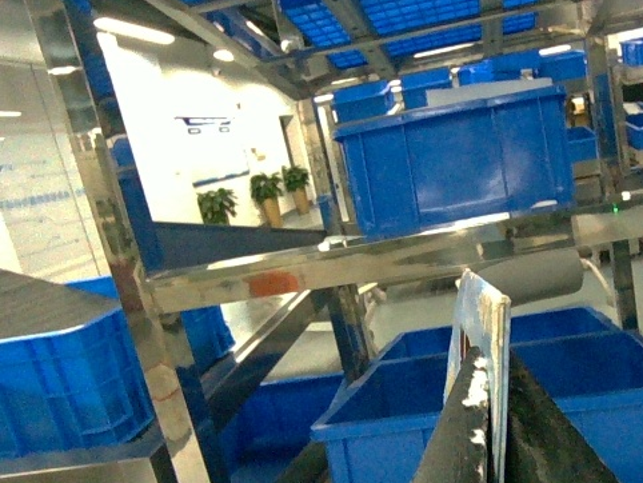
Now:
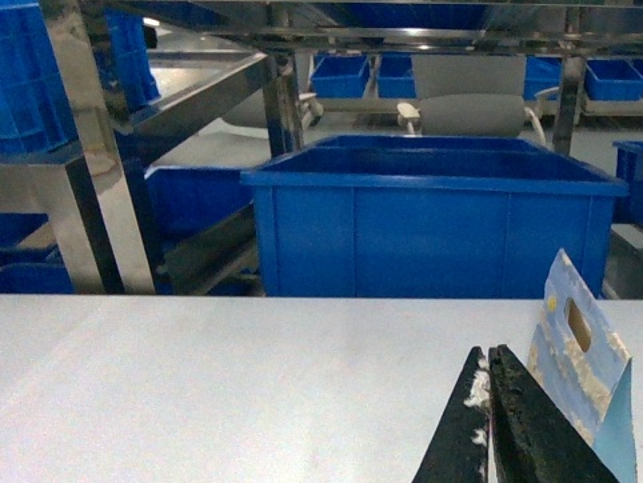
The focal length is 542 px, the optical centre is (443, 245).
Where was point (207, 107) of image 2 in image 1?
[276, 343]
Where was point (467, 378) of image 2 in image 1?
on the gripper
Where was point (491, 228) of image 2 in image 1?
hidden
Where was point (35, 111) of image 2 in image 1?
[125, 399]
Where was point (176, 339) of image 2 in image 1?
out of view
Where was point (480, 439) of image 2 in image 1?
on the gripper
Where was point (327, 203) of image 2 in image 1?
[399, 448]
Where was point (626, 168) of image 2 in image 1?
out of view
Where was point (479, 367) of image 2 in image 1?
on the gripper
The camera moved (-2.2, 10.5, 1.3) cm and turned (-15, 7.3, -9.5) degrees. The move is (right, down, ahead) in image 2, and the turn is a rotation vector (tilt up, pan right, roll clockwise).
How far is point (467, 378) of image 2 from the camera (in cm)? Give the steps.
In image 1: it moves with the camera, so can't triangulate
Estimated depth ≈ 8.8 cm
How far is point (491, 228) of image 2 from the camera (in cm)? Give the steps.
In image 1: hidden, so can't triangulate
Estimated depth ≈ 67.9 cm
